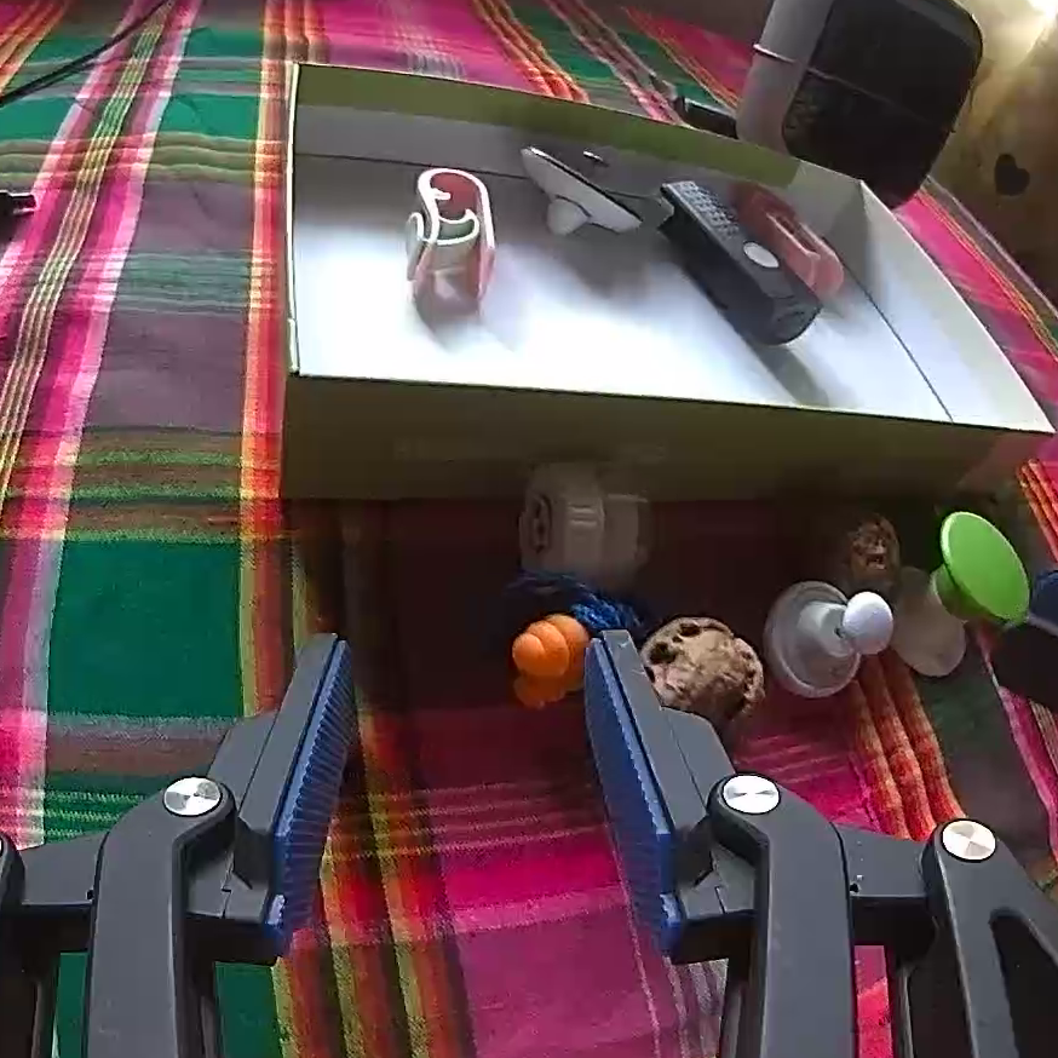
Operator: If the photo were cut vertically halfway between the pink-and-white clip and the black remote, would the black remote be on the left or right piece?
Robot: right
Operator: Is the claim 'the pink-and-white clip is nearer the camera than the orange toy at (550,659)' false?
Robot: yes
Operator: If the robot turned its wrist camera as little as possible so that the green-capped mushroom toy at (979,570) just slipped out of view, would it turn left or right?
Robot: left
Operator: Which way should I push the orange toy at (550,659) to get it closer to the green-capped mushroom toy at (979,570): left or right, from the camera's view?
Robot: right
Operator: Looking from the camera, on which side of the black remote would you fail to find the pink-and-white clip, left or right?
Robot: right
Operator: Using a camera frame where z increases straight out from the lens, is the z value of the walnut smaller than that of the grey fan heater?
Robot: yes
